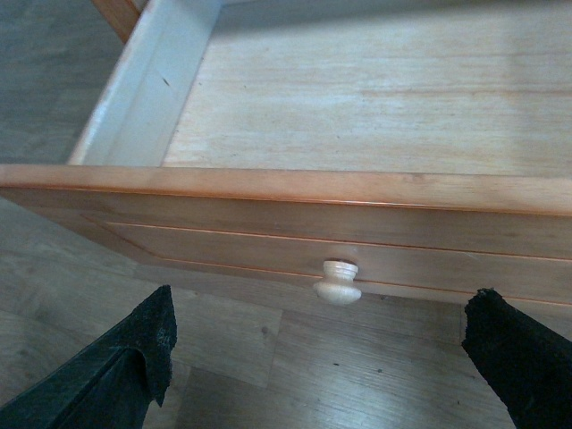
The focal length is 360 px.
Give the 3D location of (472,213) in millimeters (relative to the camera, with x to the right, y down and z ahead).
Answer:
(61, -2, 116)

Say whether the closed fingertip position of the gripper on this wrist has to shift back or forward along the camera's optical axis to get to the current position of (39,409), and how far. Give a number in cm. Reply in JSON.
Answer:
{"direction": "back", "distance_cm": 4.3}

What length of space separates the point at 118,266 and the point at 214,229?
54.1 cm

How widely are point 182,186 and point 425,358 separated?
16.74 inches

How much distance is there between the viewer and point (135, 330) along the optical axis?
7.8 cm

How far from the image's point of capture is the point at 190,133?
0.305m

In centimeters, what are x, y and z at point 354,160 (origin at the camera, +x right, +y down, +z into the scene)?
(4.8, -4.2, 25.5)

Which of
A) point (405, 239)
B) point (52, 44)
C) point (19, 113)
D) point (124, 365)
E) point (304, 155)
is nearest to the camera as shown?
point (124, 365)

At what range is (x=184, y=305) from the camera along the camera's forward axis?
57.6 centimetres

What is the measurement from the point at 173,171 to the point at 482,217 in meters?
0.119

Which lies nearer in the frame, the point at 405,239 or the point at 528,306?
the point at 405,239

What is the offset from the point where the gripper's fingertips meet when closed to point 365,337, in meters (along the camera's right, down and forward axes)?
(0.099, 0.139, 0.383)

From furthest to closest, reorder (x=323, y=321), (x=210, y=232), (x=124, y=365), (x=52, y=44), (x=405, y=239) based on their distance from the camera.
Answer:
(x=52, y=44) → (x=323, y=321) → (x=210, y=232) → (x=405, y=239) → (x=124, y=365)

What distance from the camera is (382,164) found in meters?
0.248

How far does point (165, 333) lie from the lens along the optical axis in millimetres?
93

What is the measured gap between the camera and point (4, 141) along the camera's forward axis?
2.975 ft

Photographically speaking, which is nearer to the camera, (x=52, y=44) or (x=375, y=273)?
(x=375, y=273)

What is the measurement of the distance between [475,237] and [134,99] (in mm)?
245

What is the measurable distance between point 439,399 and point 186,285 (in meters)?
0.402

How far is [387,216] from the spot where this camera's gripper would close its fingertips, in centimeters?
4.7

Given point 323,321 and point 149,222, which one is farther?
point 323,321

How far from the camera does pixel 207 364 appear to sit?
525 mm

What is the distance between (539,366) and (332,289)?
0.351ft

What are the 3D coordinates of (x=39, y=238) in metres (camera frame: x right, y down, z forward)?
(-0.509, 0.040, 0.727)

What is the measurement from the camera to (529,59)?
0.830ft

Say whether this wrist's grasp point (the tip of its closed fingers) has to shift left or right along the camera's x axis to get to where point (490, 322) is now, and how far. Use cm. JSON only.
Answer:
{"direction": "right", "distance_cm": 4.4}

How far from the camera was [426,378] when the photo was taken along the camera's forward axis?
444mm
